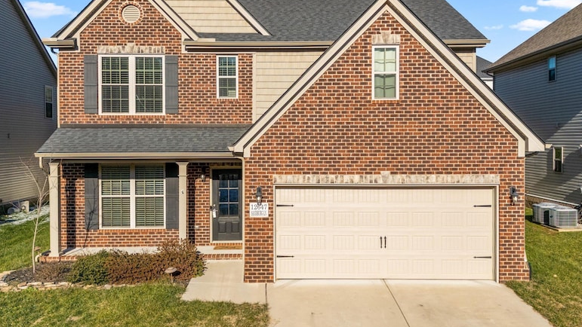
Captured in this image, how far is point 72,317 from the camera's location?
775 cm

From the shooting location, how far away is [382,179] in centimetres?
965

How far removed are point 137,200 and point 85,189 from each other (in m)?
1.56

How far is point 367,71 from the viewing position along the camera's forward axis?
31.4ft

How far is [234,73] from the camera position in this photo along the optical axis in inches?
503

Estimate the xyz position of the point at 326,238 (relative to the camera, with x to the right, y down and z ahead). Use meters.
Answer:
(0.85, 1.81, 9.84)

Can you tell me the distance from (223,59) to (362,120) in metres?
5.46

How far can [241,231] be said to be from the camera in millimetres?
12301

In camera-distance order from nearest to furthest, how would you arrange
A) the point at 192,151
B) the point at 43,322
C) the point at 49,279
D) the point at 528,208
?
the point at 43,322 → the point at 49,279 → the point at 192,151 → the point at 528,208

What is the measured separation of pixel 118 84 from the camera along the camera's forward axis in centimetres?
1225

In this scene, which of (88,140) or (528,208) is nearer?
(88,140)

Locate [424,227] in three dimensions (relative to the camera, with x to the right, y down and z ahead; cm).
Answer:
(320, 154, 985)

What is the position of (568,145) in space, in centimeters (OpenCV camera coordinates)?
(1181, -78, 1758)

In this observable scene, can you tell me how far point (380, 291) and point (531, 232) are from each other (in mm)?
8573

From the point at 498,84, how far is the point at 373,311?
19696mm

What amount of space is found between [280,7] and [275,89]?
4477mm

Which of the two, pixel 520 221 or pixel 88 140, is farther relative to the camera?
pixel 88 140

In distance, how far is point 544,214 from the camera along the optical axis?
15.8m

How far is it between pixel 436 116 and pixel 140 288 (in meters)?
7.91

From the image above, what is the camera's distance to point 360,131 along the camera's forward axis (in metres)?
9.57

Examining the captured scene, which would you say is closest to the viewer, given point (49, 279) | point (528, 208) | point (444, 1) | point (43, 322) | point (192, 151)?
point (43, 322)

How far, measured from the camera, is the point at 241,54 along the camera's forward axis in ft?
41.8
